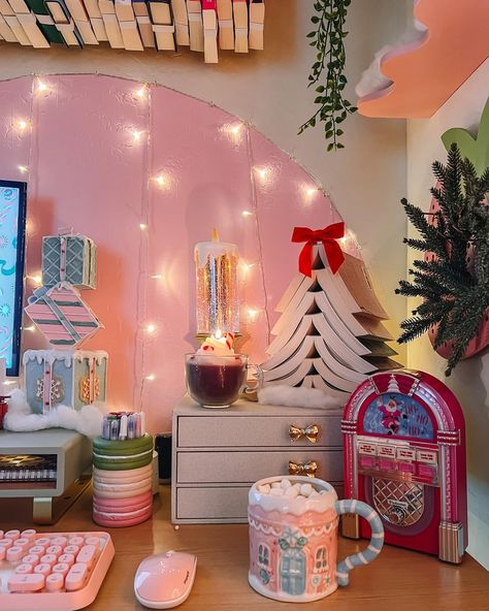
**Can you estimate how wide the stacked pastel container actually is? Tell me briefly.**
About 3.5 inches, judging by the image.

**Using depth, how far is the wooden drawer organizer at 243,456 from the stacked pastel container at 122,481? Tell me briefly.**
About 7.4 inches.

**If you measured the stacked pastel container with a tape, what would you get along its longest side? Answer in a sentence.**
I'd say 5.2 inches.

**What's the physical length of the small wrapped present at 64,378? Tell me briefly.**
Around 5.5 inches long.

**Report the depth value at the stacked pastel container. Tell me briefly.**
Somewhere near 43.4 inches.

